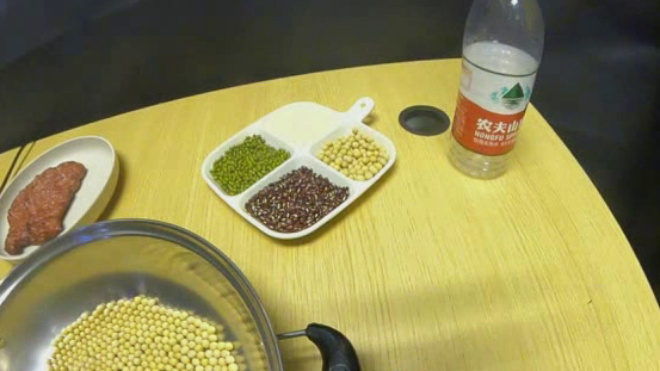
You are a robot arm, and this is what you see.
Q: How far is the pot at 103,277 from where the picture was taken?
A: It's about 27.4cm away.
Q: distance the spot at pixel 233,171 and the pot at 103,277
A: I get 17.0cm.
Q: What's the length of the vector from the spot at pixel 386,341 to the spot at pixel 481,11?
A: My estimate is 27.2cm.
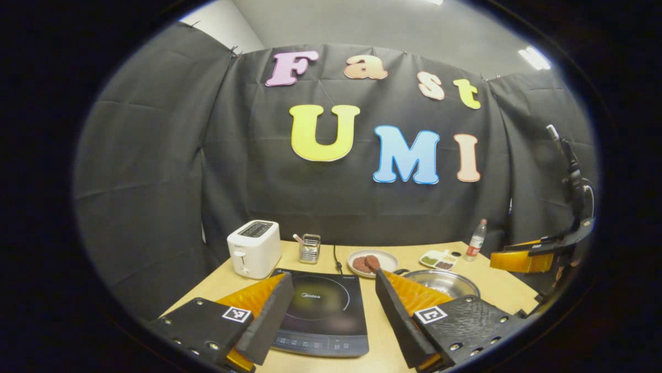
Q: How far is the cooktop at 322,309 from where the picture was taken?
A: It's about 35.7cm away.
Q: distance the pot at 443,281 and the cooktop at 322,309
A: I get 46.7cm.
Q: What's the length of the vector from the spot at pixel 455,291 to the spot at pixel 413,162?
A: My estimate is 74.3cm.
